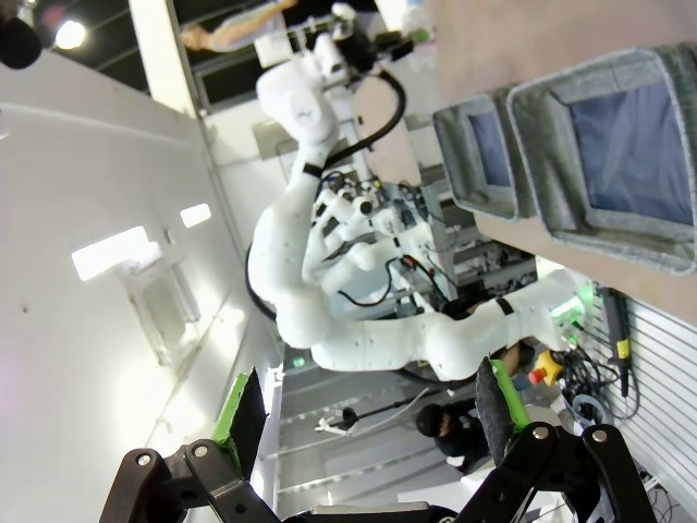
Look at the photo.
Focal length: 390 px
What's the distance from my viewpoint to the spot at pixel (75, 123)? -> About 216 centimetres.
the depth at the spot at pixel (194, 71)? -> About 523 centimetres.
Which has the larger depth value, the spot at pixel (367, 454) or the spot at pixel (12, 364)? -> The spot at pixel (367, 454).
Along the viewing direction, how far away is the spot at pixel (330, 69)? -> About 67 centimetres.
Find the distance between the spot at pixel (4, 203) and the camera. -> About 138 centimetres.
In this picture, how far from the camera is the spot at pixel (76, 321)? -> About 178 centimetres.
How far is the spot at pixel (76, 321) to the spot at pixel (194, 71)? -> About 485 centimetres.
